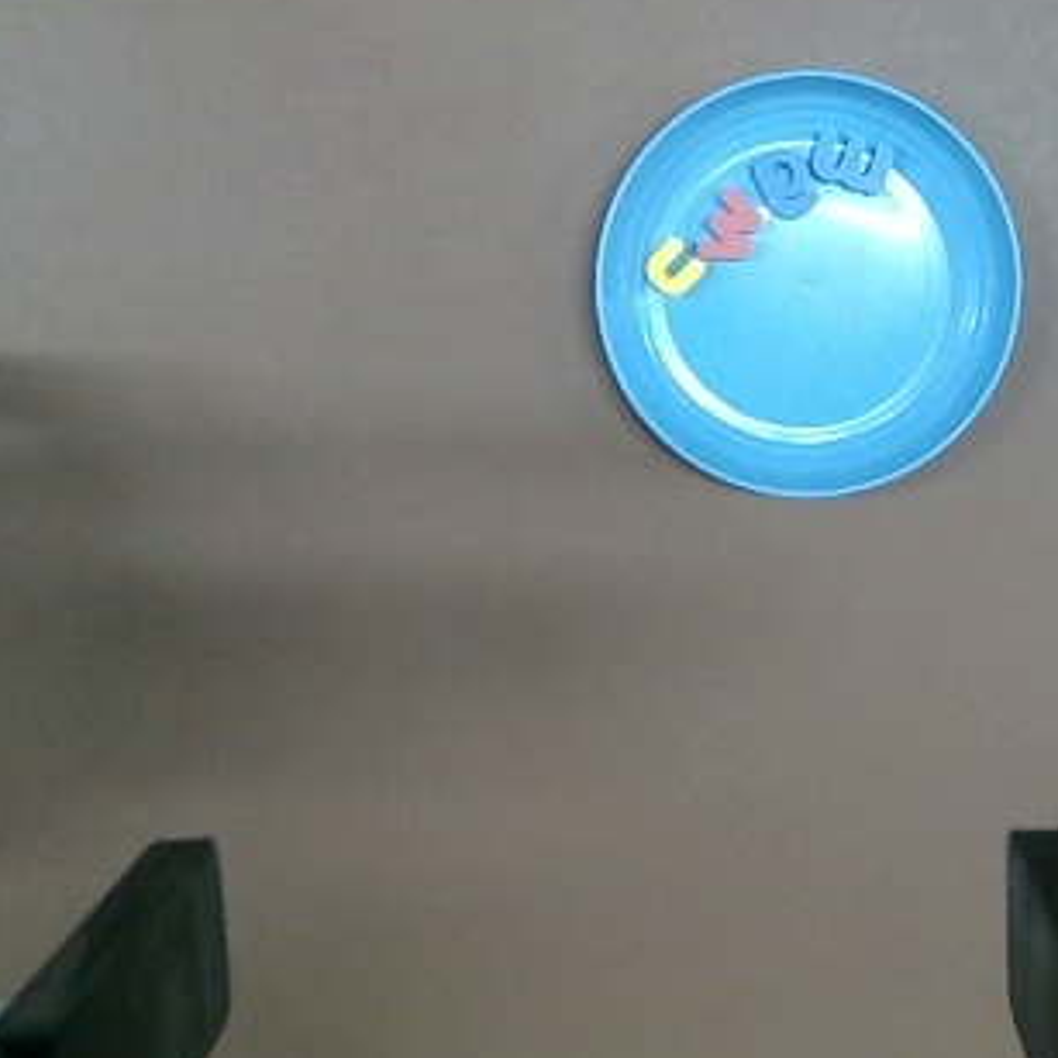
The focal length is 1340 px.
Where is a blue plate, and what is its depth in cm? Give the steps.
Position in the image: (811, 249)
Edges: (597, 284), (1018, 284)
Apparent size = 1018 − 597 = 421 px
Physical size ≈ 19.5 cm
Depth = focal length × physical size / apparent size = 1340 × 19.5 / 421 = 62.1 cm
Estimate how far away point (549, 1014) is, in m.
0.674
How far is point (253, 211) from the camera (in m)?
0.645
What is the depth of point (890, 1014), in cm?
67.0
